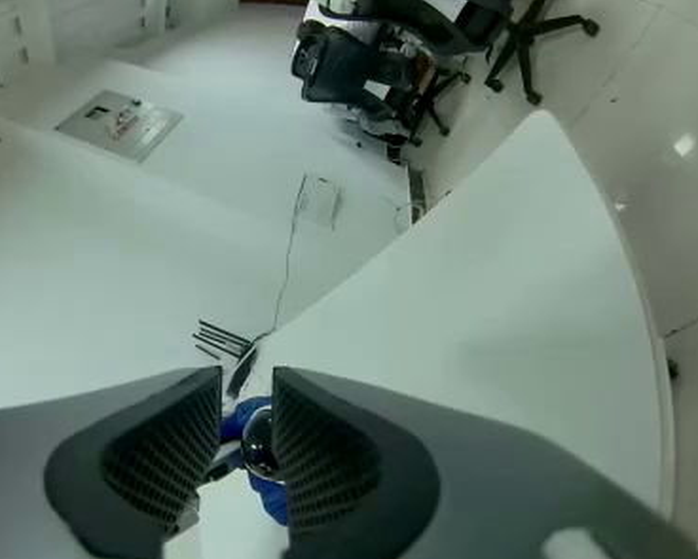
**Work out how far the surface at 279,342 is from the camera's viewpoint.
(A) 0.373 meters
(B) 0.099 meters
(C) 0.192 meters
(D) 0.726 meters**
D

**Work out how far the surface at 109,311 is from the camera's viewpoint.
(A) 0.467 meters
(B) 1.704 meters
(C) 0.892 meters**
C

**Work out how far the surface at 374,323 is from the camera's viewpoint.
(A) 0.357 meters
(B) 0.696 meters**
A

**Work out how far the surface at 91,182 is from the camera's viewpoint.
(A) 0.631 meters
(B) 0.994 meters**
B

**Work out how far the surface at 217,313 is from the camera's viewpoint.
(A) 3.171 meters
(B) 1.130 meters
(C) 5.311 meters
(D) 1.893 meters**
B

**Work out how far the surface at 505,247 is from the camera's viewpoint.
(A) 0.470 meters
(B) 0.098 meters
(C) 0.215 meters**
C

